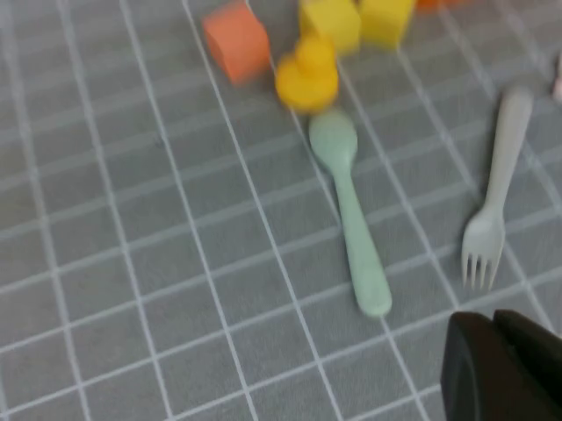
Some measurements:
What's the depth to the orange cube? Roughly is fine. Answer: 40 cm
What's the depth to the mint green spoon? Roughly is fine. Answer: 38 cm
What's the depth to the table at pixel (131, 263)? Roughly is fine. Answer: 38 cm
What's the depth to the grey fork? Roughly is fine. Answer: 38 cm
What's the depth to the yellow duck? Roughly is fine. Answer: 40 cm
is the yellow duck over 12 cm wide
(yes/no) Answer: no
